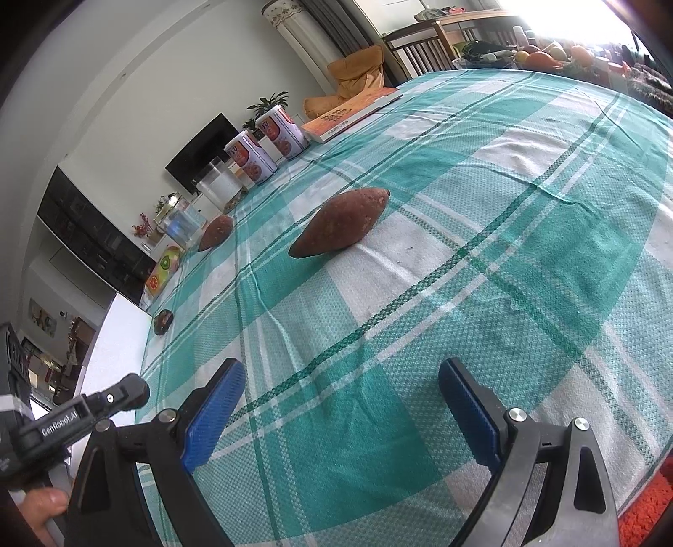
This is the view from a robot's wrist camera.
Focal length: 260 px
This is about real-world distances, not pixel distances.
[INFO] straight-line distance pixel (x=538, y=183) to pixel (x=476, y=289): 105 mm.
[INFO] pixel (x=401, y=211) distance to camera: 203 mm.
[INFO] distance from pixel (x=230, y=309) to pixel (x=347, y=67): 2432 mm.
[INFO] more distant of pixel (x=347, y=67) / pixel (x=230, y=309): Pixel (x=347, y=67).
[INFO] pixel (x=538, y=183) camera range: 137 mm.
